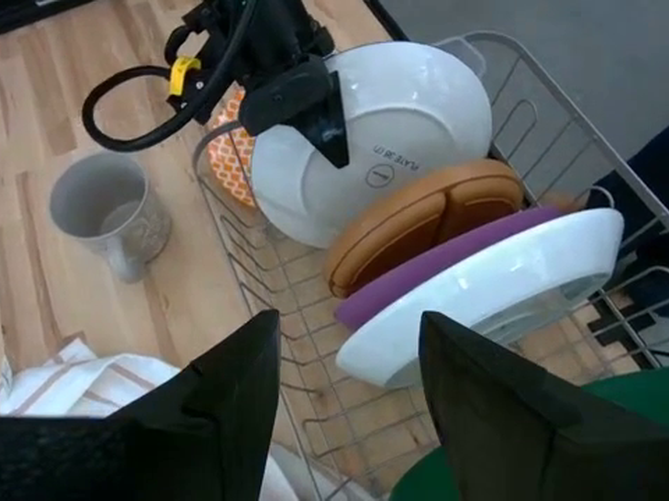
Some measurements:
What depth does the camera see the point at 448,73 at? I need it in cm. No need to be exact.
37 cm

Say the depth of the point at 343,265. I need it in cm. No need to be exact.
35 cm

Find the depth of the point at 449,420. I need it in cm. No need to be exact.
9 cm

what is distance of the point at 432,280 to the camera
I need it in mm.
273 mm

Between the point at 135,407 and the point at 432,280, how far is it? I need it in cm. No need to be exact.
23 cm

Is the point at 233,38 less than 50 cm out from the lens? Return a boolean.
true

